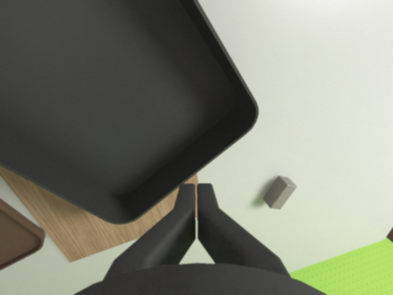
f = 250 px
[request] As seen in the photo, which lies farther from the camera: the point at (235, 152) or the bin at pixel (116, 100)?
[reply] The point at (235, 152).
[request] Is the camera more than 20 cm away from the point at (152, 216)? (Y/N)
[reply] Y.
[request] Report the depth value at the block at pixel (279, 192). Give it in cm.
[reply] Roughly 40 cm.
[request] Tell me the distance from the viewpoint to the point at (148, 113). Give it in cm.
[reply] Roughly 28 cm.
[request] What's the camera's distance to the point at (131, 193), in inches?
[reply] Roughly 13 in.
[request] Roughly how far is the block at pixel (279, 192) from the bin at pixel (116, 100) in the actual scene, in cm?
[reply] Roughly 29 cm.
